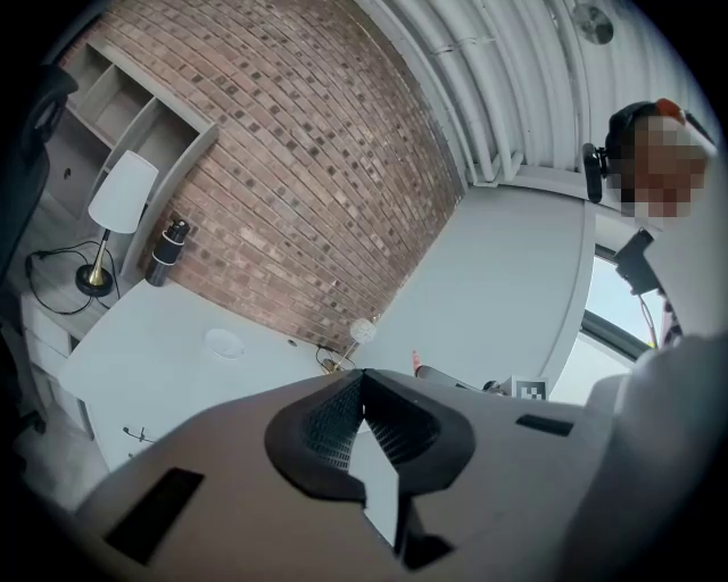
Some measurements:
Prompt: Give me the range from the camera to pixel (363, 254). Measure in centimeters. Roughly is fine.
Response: 101 cm

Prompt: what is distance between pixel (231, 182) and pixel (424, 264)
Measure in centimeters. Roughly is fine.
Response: 132 cm

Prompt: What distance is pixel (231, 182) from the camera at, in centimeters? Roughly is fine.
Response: 52 cm

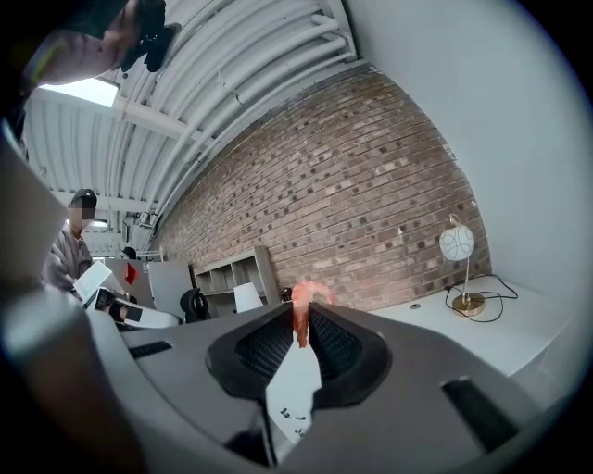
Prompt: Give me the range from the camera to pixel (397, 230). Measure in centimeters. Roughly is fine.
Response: 66 cm

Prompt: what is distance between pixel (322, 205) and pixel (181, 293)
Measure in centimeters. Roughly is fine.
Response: 182 cm

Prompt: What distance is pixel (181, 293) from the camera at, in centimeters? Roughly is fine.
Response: 129 cm

